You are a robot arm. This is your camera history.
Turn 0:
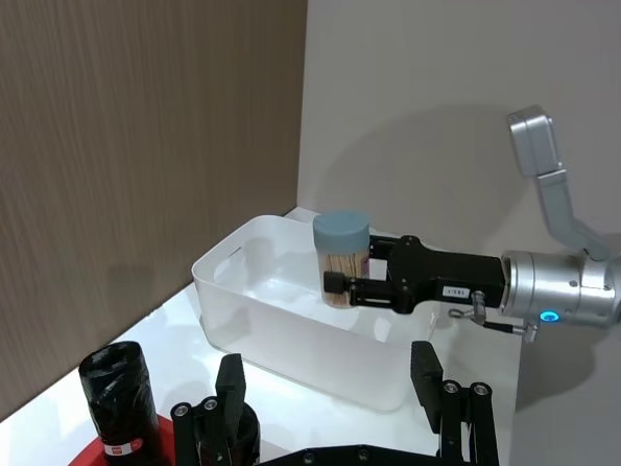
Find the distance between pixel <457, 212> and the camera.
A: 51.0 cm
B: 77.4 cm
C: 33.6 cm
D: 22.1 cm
B
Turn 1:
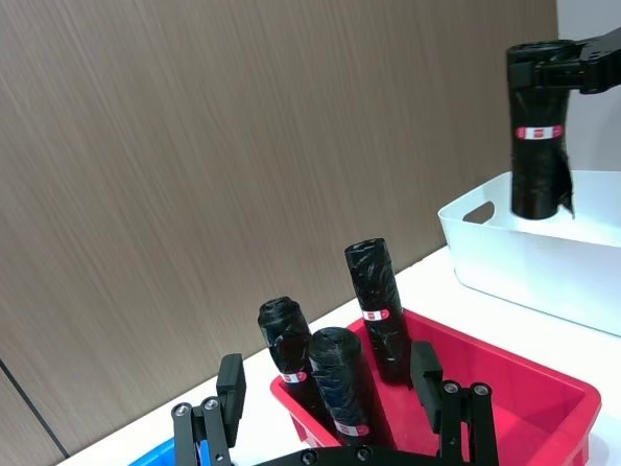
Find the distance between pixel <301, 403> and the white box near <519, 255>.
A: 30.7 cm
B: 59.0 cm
A
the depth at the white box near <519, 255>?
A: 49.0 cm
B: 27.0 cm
A
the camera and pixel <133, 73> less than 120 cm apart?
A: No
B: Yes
B
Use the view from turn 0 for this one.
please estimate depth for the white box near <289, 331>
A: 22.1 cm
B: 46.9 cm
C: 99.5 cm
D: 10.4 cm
B
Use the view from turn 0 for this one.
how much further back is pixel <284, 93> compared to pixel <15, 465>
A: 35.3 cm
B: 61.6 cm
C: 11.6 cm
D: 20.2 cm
A
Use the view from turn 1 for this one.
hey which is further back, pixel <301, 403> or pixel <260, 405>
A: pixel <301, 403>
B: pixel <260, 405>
B
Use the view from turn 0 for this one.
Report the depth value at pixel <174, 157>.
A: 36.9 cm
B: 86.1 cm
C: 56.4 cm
C
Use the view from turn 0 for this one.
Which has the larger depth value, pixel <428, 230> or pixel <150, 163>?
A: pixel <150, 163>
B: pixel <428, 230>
B
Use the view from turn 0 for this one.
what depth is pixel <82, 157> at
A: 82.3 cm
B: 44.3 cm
B
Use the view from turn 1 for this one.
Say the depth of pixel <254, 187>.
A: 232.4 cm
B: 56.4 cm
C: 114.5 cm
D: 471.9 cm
B
